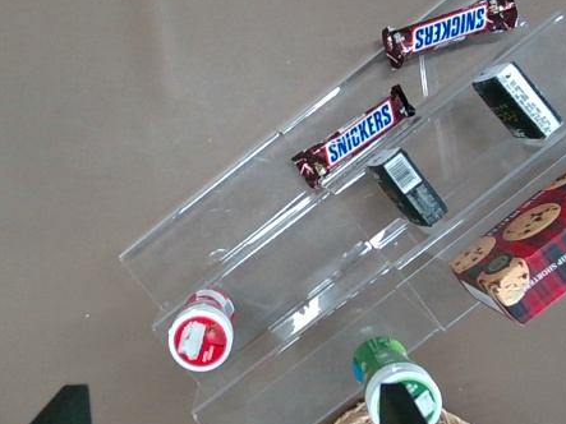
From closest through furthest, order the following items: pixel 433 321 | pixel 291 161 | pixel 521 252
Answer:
pixel 521 252 < pixel 433 321 < pixel 291 161

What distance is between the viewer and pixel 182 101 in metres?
0.569

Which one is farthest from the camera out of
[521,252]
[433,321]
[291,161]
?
[291,161]

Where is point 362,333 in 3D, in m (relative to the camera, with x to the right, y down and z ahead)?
(0.075, 0.116, 0.481)

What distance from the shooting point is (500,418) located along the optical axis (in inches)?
24.24

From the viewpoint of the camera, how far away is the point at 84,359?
58.9cm

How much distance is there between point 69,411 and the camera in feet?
0.402

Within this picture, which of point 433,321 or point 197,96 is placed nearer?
point 433,321

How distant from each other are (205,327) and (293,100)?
0.917 feet

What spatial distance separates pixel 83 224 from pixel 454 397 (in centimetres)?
47.9

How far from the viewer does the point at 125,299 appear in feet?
1.918

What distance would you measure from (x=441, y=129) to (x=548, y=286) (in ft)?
0.887

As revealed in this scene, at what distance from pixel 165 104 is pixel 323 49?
18.8 cm

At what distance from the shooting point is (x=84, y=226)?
575 mm

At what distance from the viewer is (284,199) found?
0.579m

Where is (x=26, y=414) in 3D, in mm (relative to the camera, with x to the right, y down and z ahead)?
(-311, 246, 611)

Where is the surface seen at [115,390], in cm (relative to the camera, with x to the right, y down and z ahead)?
(-19.7, 21.0, 59.4)

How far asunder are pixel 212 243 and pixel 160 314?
0.337 ft

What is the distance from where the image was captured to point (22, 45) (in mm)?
554

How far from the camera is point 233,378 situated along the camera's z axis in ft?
1.671

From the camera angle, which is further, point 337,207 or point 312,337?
point 337,207

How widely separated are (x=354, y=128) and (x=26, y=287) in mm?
411
